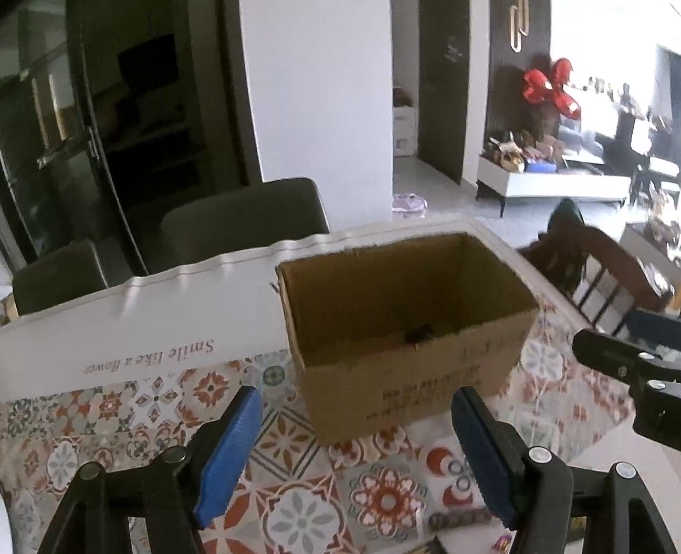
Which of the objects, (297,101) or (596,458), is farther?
(297,101)

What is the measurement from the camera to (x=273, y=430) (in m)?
0.336

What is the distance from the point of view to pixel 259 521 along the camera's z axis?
0.818 feet

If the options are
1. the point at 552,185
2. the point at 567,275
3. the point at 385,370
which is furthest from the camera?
the point at 552,185

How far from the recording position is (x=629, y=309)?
0.453 m

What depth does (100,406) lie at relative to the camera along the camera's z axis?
35.9 cm

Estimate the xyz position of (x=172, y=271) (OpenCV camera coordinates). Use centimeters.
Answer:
(-35.6, -1.8, 62.0)

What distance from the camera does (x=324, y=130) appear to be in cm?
124.9

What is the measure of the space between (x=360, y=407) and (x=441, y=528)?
0.147 m

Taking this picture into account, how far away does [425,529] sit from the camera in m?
0.228

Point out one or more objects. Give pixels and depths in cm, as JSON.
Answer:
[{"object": "open brown cardboard box", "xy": [403, 334], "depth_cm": 42.8}, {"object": "tile-patterned table mat", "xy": [303, 518], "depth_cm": 25.2}, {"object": "dark patterned snack bar", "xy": [461, 521], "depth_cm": 22.2}]

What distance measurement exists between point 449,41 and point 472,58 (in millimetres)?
464

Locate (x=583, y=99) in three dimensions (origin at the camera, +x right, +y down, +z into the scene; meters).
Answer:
(2.136, -1.695, 1.974)

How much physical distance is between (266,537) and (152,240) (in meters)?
1.594

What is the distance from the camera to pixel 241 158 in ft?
4.181

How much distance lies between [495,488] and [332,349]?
351mm

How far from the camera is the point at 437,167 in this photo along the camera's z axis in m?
3.098

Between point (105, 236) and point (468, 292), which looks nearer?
point (468, 292)
